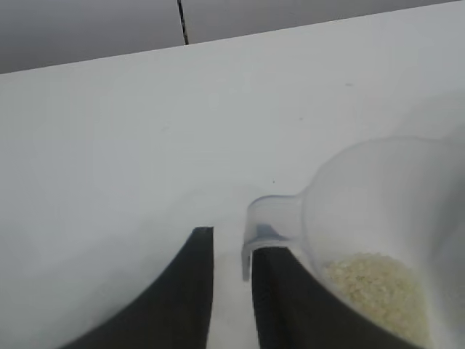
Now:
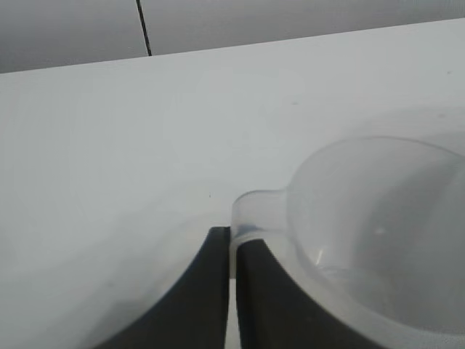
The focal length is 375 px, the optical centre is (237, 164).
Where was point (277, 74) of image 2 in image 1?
[325, 58]
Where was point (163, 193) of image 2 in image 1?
[225, 179]
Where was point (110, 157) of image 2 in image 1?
[167, 145]
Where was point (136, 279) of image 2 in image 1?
hidden
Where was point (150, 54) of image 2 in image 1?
[186, 42]
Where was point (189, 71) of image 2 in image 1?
[234, 58]
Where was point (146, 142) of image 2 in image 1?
[201, 130]
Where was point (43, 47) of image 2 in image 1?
[85, 40]
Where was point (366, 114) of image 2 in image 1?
[425, 95]
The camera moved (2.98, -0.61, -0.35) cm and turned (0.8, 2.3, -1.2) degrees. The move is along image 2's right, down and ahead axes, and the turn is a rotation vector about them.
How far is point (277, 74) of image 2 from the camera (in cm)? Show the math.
Match in image 1: (325, 58)
Lens distortion: small
With the camera's turn undone = (325, 58) rotated by (-0.8, -2.3, 1.2) degrees = (311, 66)
Shift in x = 311 - 277 = 34 px
Pixels from centre = 311 - 237 = 74 px
Depth = (focal length * move right - pixels from centre * move ahead) / shift = (375 * 2.98 - 74 * (-0.35)) / 34 = (1117.5 - (-25.9)) / 34 = 1143.4 / 34 = 33.6 cm
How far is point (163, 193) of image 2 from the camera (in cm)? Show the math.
Match in image 1: (225, 179)
Lens distortion: small
With the camera's turn undone = (225, 179) rotated by (-0.8, -2.3, 1.2) degrees = (210, 184)
Shift in x = 210 - 163 = 47 px
Pixels from centre = 210 - 237 = -27 px
Depth = (focal length * move right - pixels from centre * move ahead) / shift = (375 * 2.98 - (-27) * (-0.35)) / 47 = (1117.5 - 9.45) / 47 = 1108.05 / 47 = 23.6 cm
